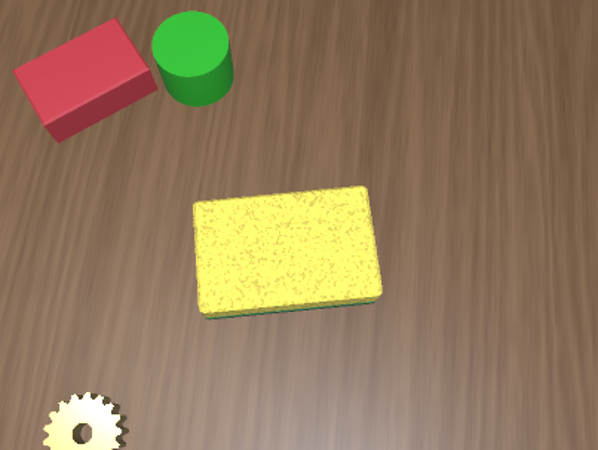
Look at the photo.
The estimated depth of point column 163, row 210 from the camera is 0.349 m.
The direct distance between the cylinder at column 193, row 58 and the block at column 85, row 80 works out to 0.071 m.
In this image, the depth of the block at column 85, row 80 is roughly 0.351 m.
The camera sees the gear at column 71, row 440 at a depth of 0.286 m.
In camera coordinates, the cylinder at column 193, row 58 has a depth of 0.348 m.
